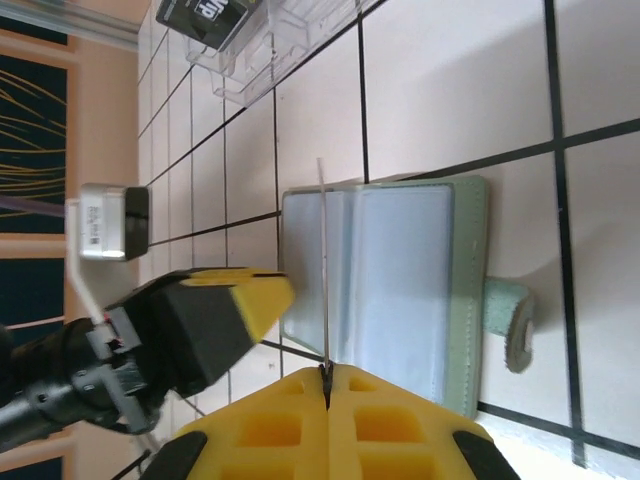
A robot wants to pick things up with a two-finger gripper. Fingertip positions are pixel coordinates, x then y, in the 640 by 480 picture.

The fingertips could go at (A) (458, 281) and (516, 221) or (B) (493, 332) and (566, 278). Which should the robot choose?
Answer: B

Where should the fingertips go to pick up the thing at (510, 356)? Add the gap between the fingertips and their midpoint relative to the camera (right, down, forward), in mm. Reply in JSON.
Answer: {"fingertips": [[499, 334], [581, 319]], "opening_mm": 29, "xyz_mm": [75, 29, 135]}

